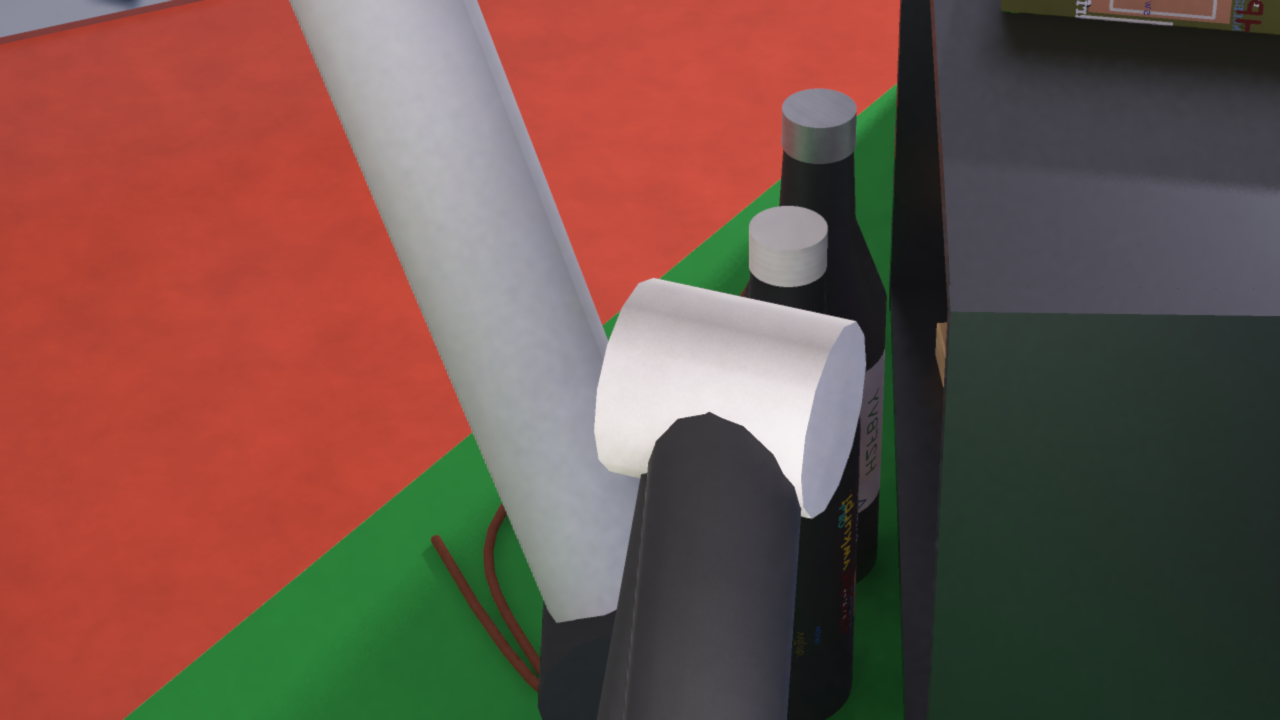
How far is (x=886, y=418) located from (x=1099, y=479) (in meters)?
0.47

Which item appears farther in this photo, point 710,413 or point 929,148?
point 929,148

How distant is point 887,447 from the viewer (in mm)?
1498

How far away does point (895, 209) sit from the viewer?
1550mm

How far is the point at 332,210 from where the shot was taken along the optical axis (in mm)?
3050

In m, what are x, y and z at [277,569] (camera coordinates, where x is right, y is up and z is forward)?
(-0.294, -0.170, 2.628)

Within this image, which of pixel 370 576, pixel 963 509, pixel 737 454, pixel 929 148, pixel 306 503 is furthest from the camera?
pixel 306 503

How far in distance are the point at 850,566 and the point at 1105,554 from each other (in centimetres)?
25.5

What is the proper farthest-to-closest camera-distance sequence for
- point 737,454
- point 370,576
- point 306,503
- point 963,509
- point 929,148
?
point 306,503 → point 929,148 → point 370,576 → point 963,509 → point 737,454

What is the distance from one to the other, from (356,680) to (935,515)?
0.27 metres

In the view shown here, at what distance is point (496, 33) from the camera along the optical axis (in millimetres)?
3309

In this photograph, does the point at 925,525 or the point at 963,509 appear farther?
the point at 925,525

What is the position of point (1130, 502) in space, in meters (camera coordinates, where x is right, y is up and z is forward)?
(0.160, -0.046, 1.056)

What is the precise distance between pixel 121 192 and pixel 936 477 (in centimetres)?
175.4

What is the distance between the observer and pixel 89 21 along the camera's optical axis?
333.2 cm

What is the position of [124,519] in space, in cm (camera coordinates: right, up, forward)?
(-42.7, -13.2, 268.3)

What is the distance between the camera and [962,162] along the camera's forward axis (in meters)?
1.08

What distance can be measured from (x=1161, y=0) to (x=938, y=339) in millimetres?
390

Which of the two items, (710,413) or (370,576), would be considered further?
(370,576)

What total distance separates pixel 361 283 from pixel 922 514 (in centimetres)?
157.0

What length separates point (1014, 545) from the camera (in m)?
1.07

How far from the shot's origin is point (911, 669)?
1.35 metres

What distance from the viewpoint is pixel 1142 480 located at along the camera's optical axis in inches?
41.36
